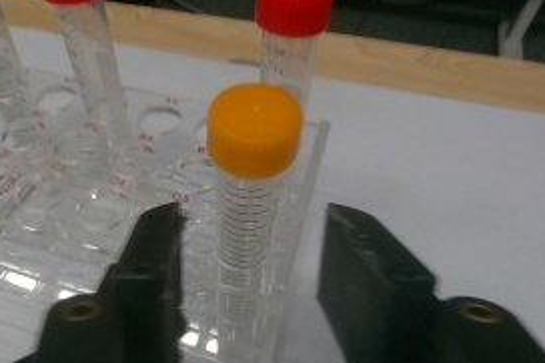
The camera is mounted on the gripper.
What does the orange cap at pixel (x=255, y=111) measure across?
~0.7 inches
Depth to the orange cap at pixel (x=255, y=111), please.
~3.7 inches
